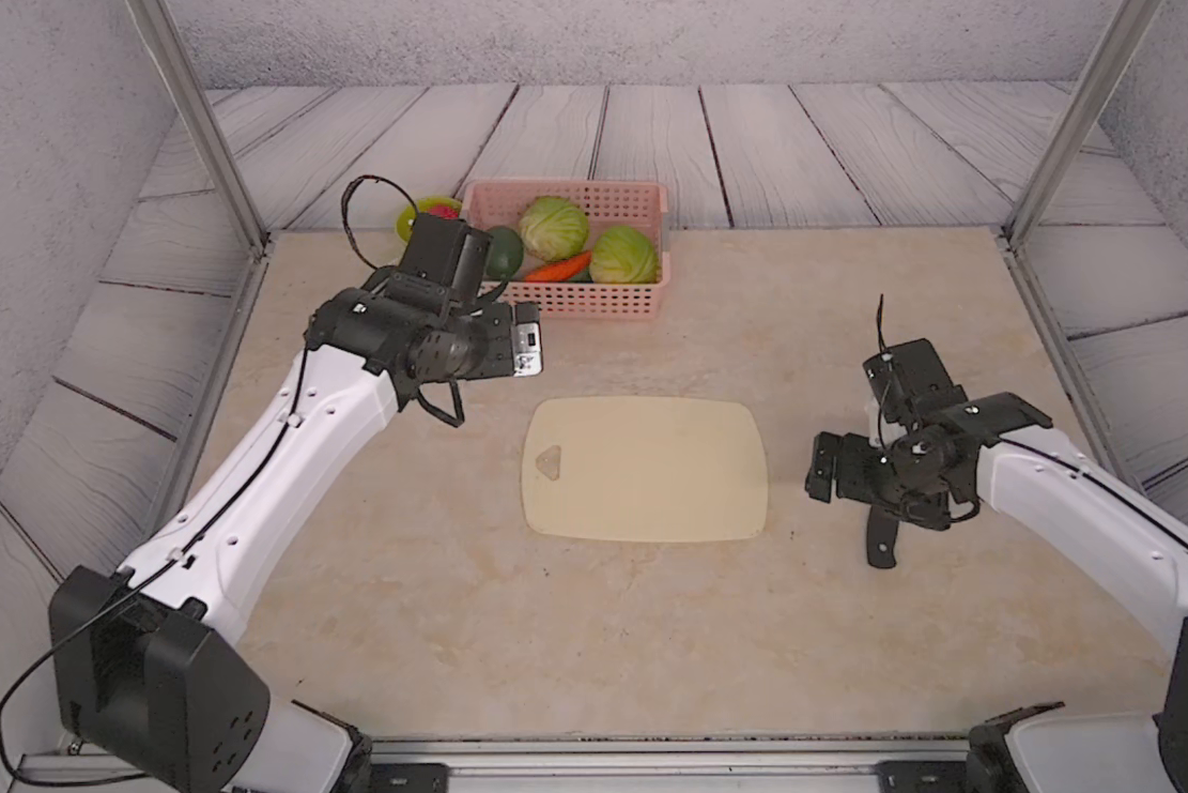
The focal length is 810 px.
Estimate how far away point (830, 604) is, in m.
0.877
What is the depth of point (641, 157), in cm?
116.7
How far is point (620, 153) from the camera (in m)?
1.162
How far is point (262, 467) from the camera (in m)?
0.469
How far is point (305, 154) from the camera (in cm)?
116.8
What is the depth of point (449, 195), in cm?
121.5
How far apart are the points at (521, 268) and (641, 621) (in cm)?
51.6
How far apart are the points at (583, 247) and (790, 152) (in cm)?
32.8
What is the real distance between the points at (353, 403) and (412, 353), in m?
0.056
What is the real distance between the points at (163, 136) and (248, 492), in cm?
74.1
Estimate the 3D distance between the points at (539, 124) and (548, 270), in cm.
20.4
